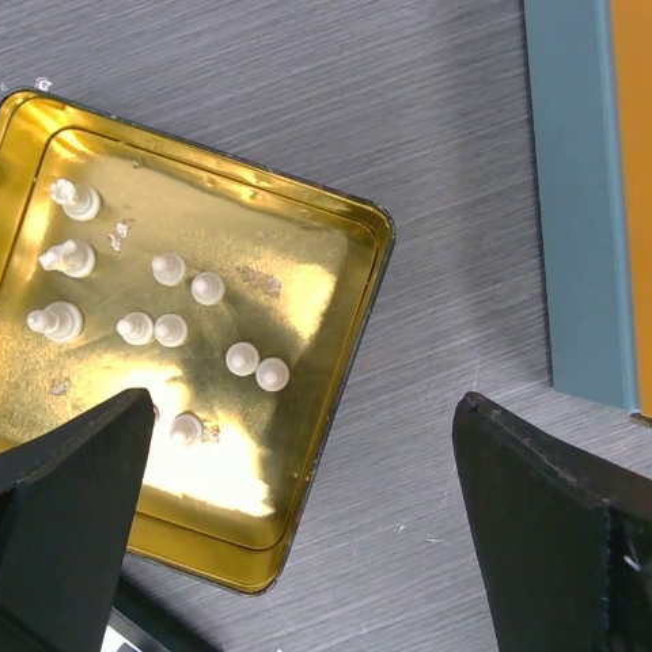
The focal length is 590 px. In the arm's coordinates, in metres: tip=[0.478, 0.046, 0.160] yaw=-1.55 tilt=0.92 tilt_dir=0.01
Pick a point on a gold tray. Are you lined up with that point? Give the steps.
Gold tray: at (294, 241)
Spot straight below the gripper: (299, 384)
Offset right in the picture: about -0.003 m
Offset up in the picture: about 0.069 m
Picture right, in the arm's axes = (cos(yaw), sin(yaw)) = (cos(-1.55), sin(-1.55)) = (0.021, -1.000)
Picture up, in the arm's axes = (-sin(yaw), cos(yaw)) = (1.000, 0.021)
Move = offset right * picture right + offset up * picture up = -0.003 * (0.021, -1.000) + 0.069 * (1.000, 0.021) = (0.069, 0.004) m
New position = tip + move = (0.478, 0.046) + (0.069, 0.004) = (0.547, 0.050) m
Distance to move = sqrt(0.069^2 + 0.004^2) = 0.069 m
Lined up (within 0.02 m)? 0.069 >= 0.02, so no
